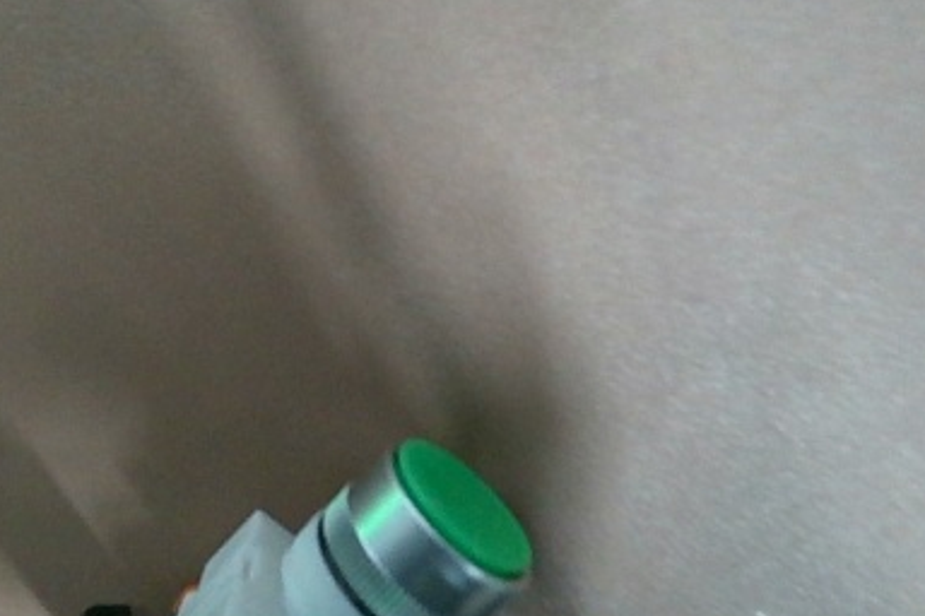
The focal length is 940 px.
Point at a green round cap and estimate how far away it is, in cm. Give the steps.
Pixel: (466, 513)
Opposite edges: (401, 446), (527, 572)
Apparent span = sqrt((527 - 401)^2 + (572 - 446)^2) = 178 px
Physical span: about 2.4 cm
Depth = focal length * physical span / apparent span = 940 * 2.4 / 178 = 12.7 cm
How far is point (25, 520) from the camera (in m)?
0.151
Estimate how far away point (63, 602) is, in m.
0.158
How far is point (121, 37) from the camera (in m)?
0.121
